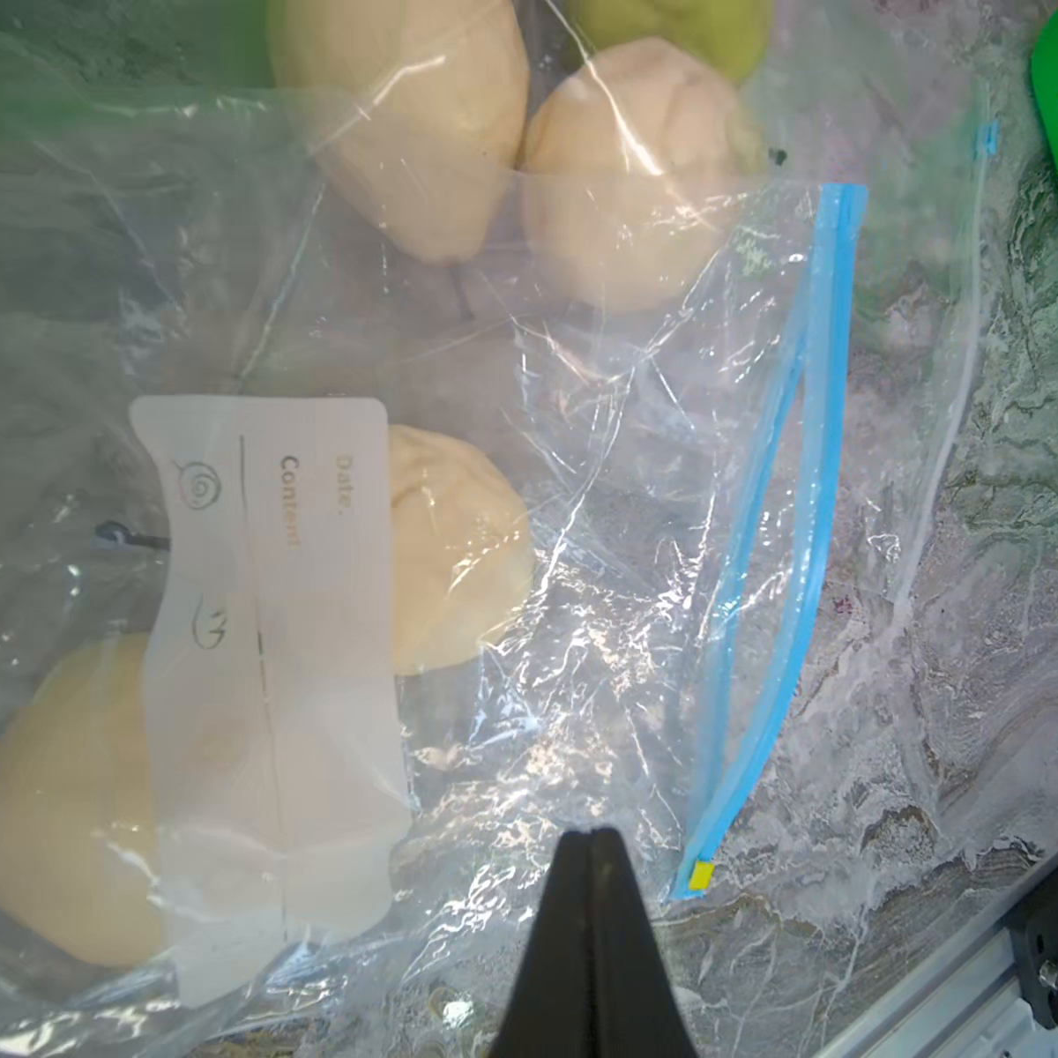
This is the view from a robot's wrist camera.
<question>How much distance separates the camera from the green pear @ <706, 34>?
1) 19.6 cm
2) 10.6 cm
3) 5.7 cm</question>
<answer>1</answer>
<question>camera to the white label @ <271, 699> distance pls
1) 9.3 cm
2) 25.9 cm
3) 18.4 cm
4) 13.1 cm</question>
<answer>4</answer>
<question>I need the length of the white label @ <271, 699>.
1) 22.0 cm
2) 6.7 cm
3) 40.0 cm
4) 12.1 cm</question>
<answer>4</answer>
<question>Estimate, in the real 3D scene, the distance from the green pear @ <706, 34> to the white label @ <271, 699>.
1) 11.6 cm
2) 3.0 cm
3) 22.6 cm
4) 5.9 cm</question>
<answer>3</answer>
